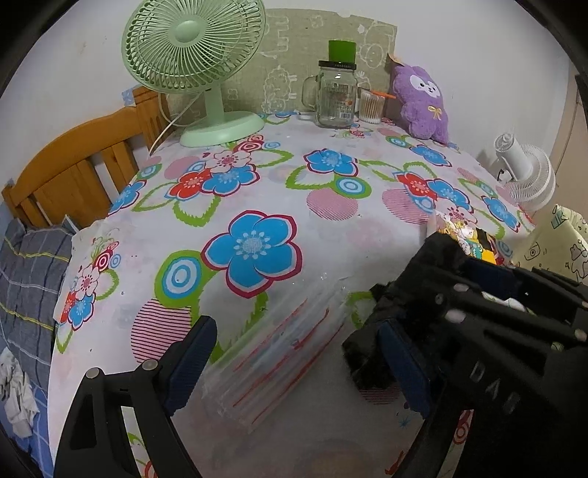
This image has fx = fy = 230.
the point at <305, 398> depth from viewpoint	11.5 cm.
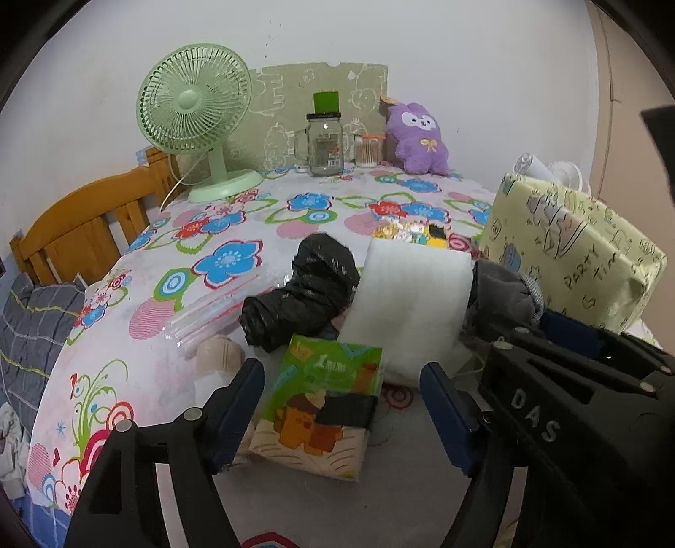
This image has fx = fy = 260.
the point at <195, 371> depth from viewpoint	15.8 cm.
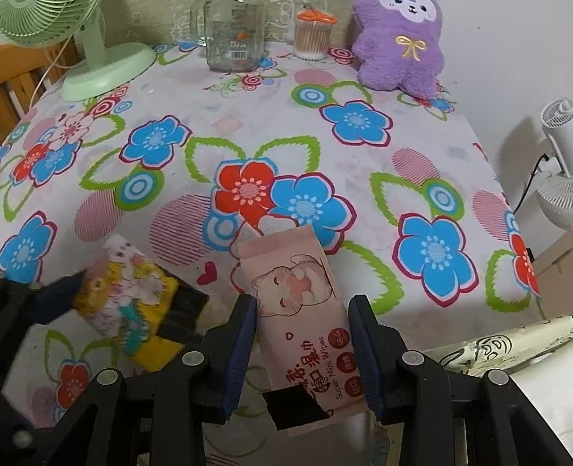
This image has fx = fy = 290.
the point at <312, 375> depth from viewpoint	10.4 cm.
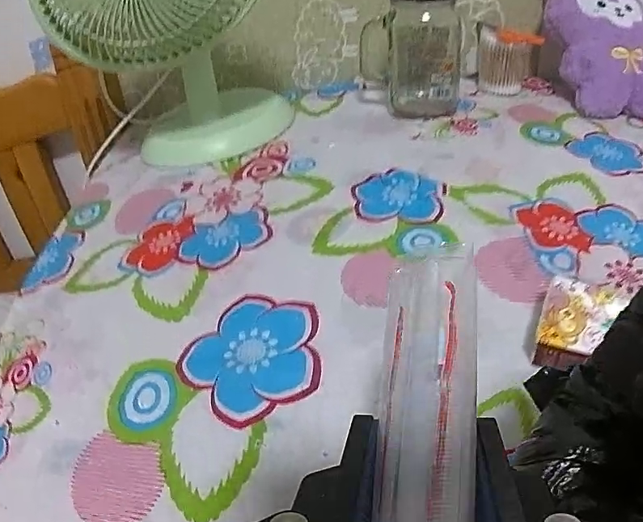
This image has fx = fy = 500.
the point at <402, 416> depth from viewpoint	10.6 cm.
